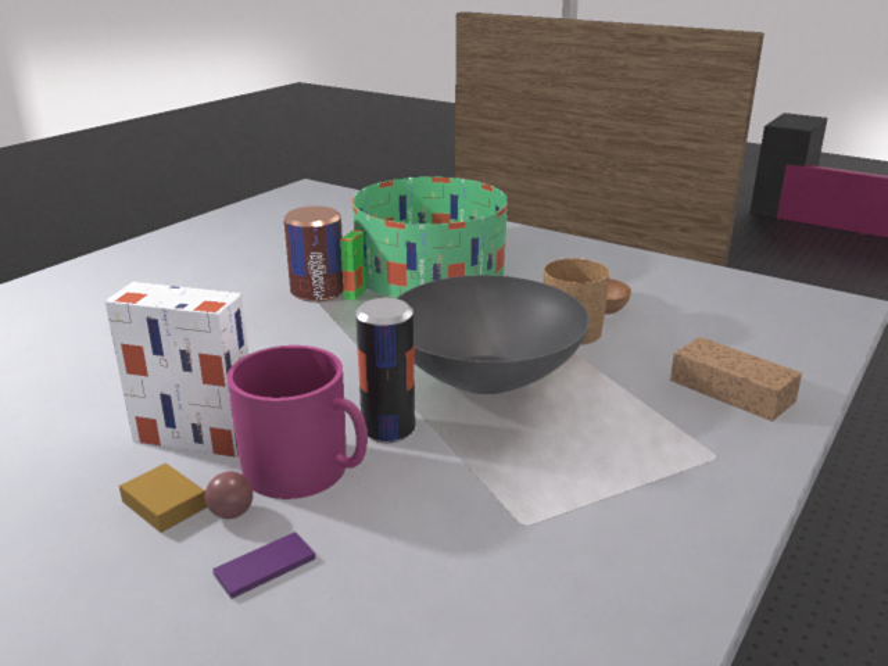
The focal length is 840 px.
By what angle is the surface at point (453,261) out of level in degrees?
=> 89
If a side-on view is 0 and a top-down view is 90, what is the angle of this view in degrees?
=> 27
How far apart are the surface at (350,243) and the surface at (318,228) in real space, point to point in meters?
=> 0.05
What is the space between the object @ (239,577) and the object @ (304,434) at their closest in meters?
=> 0.05
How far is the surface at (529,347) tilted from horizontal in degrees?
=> 37
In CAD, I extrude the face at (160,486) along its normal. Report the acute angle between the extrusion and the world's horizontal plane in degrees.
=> 90
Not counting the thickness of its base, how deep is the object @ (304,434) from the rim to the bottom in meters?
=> 0.10
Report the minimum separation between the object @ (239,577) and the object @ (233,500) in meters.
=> 0.04
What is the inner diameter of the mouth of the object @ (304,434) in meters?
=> 0.09
